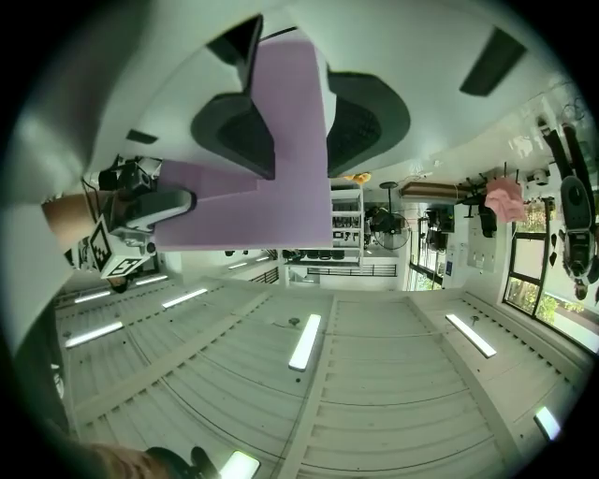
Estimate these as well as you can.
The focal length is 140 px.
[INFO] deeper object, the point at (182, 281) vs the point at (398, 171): point at (182, 281)
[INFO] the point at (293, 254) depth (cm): 336
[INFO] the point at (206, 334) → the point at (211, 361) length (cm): 53
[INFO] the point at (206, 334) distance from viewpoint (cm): 191
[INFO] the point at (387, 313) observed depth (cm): 271
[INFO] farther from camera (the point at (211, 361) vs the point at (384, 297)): point at (384, 297)
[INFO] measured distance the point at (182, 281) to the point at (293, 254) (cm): 424
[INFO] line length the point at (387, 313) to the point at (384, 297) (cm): 62
